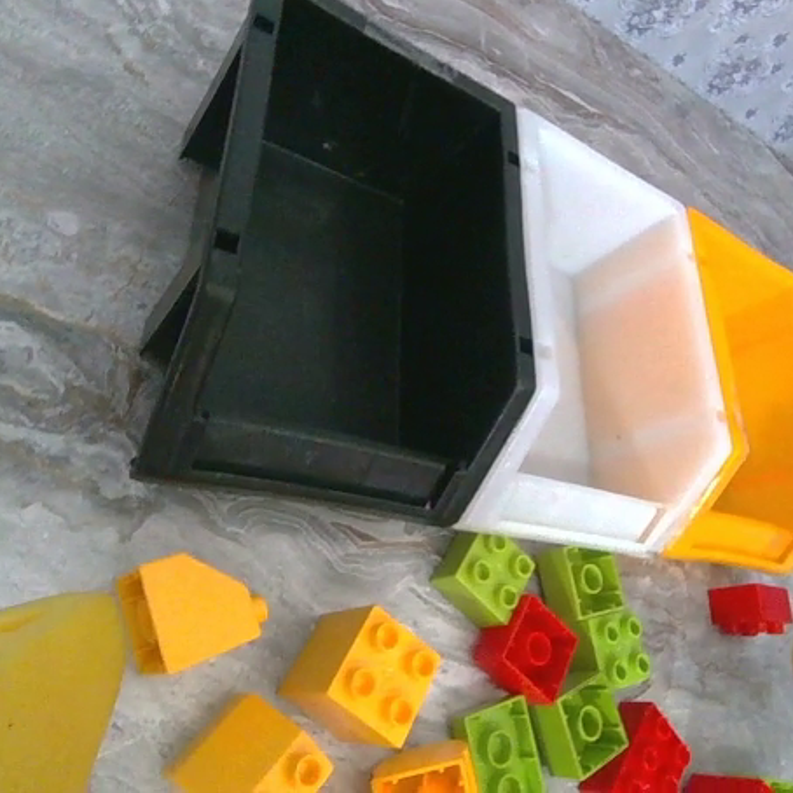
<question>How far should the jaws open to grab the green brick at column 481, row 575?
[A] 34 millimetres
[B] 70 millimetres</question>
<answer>[A]</answer>
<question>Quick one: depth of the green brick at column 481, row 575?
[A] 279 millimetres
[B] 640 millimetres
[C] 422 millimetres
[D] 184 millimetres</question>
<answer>[A]</answer>
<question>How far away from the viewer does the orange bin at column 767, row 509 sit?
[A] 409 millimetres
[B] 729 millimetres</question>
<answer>[A]</answer>
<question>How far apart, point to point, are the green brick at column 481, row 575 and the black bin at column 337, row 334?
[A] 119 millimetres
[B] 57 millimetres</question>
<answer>[A]</answer>
